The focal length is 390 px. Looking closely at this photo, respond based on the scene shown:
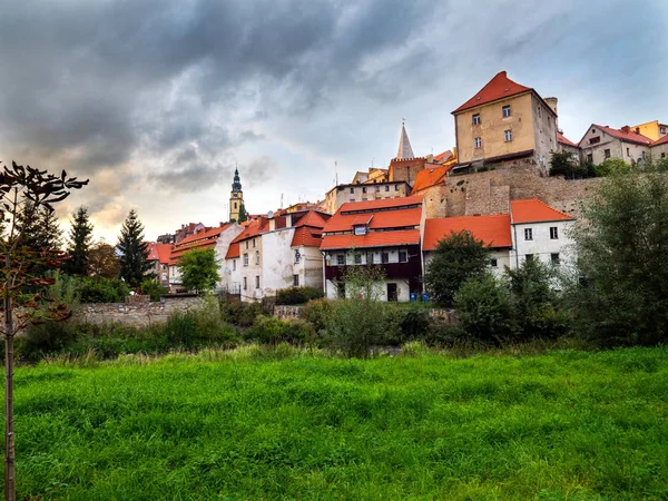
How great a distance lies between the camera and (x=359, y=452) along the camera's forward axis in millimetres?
5066

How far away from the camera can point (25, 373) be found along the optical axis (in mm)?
9922

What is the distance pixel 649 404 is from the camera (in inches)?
247

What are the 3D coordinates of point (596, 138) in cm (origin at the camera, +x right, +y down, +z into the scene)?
(3928, -1676, 5872)

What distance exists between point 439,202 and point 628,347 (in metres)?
34.1

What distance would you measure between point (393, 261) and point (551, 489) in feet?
94.4

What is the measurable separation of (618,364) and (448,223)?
27509 millimetres

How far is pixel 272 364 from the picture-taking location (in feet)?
34.6

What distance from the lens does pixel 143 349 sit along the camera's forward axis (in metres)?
20.7

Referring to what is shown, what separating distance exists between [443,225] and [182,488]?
3378cm

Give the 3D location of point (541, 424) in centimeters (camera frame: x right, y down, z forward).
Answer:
(295, 248, 557)

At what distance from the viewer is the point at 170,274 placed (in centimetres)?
6100

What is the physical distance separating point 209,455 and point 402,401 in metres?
3.28

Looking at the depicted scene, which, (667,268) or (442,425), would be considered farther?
(667,268)

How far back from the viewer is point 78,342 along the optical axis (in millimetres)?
19359

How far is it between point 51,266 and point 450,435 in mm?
5190

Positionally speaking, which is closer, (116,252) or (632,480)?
(632,480)

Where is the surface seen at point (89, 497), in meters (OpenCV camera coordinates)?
(-2.55, 2.58, 4.09)

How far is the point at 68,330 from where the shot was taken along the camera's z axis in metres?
19.1

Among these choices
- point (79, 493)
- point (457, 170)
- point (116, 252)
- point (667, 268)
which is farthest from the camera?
point (457, 170)

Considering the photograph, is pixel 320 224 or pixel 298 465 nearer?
pixel 298 465

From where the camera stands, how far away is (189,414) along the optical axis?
6.17 m

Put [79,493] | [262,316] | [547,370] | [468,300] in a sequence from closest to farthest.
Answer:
[79,493] < [547,370] < [468,300] < [262,316]
